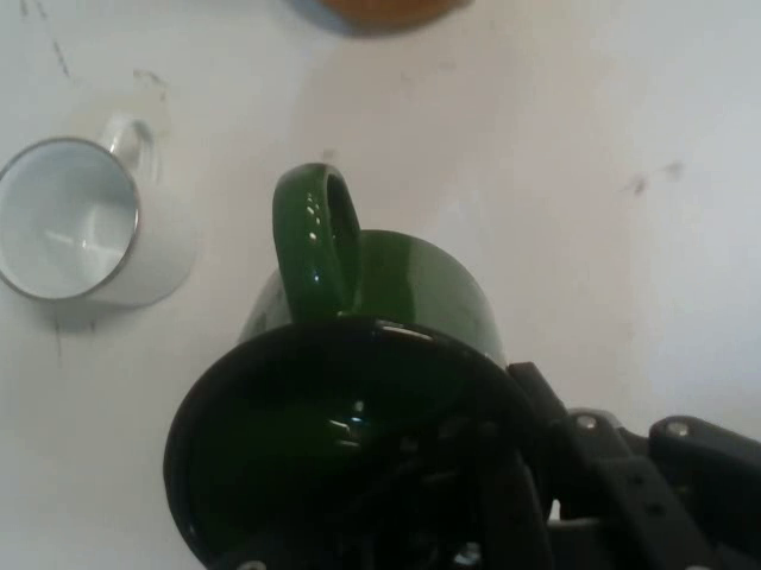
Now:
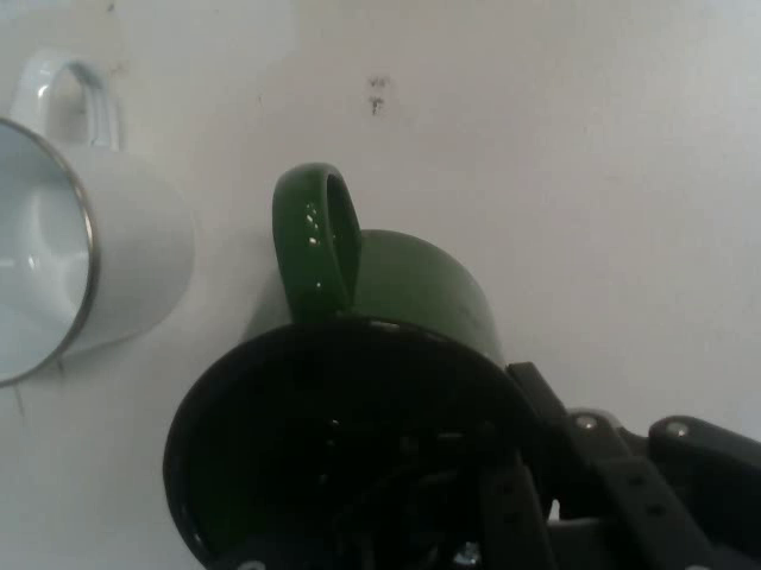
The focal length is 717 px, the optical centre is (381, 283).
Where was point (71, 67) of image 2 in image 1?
[135, 125]
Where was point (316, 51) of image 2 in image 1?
[292, 133]
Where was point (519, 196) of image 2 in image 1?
[409, 233]
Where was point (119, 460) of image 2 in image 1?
[121, 394]
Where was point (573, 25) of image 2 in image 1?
[450, 132]
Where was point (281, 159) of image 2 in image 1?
[261, 198]
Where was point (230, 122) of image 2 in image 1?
[231, 172]
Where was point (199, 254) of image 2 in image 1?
[198, 255]
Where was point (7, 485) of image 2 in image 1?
[37, 408]
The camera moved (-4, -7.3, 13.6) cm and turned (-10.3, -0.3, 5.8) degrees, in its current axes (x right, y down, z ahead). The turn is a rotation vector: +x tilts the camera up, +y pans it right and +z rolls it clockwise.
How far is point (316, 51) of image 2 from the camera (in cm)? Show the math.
Same point in image 1: (292, 133)
Lens distortion: small
Without the rotation = (292, 133) rotated by (10.3, 0.3, -5.8) degrees = (269, 2)
Shift in y = 2 - 51 = -49 px
Pixels from centre = 2 - 283 = -281 px
Depth = (focal length × move down - pixels from centre × move ahead) / shift = (717 × (-7.3) - (-281) × 13.6) / (-49) = (-5234.1 - (-3821.6)) / (-49) = -1412.5 / (-49) = 28.8 cm
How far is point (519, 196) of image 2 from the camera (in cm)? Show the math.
Same point in image 1: (409, 233)
Lens distortion: small
Without the rotation = (409, 233) rotated by (10.3, 0.3, -5.8) degrees = (402, 98)
Shift in x = 402 - 519 = -117 px
Pixels from centre = 402 - 381 = 21 px
Depth = (focal length × move right - pixels from centre × move ahead) / shift = (717 × (-4) - 21 × 13.6) / (-117) = (-2868 - 285.6) / (-117) = -3153.6 / (-117) = 27.0 cm
